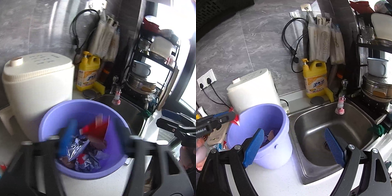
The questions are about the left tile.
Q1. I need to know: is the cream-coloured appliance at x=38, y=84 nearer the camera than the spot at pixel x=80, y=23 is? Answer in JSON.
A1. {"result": true}

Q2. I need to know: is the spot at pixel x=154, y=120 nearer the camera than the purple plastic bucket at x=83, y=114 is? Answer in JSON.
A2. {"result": false}

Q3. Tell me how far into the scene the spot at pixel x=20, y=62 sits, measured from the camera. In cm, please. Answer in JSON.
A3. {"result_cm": 15.2}

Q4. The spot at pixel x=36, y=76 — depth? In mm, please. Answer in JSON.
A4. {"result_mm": 142}

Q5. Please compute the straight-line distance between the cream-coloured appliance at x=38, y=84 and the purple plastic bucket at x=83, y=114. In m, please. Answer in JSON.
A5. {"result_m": 0.154}

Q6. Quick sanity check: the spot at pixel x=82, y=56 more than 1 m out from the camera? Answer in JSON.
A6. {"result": false}

